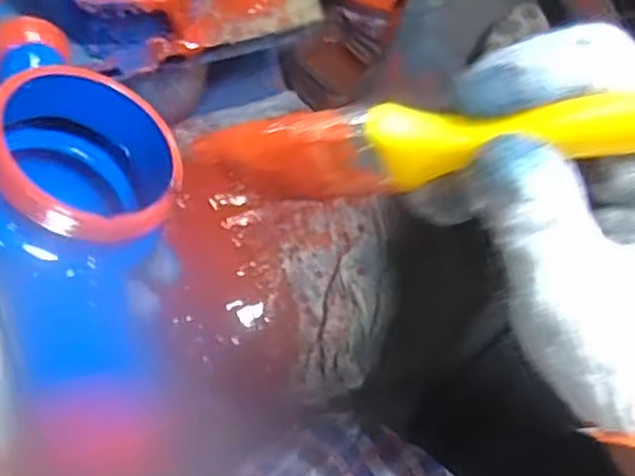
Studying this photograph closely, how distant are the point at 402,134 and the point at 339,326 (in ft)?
1.755

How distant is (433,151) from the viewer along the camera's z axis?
220mm

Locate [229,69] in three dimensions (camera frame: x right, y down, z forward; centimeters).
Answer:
(-11.0, -20.4, 84.0)

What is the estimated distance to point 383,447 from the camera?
44.7cm

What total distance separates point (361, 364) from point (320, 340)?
5.1 cm

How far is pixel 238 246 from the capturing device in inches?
30.17

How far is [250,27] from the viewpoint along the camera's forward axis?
1.973 ft

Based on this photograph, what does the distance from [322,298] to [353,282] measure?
0.041 metres

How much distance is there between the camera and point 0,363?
11.29 inches

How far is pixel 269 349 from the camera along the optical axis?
2.441 feet

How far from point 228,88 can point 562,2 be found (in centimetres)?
42.2

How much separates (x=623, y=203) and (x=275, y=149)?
0.106m

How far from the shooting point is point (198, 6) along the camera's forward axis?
589 mm

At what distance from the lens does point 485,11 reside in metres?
0.936

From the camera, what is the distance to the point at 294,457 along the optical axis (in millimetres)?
488

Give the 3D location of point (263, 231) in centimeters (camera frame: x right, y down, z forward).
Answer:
(-6.4, -0.7, 77.0)

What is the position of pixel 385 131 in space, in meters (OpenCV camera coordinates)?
(0.019, -0.032, 0.216)
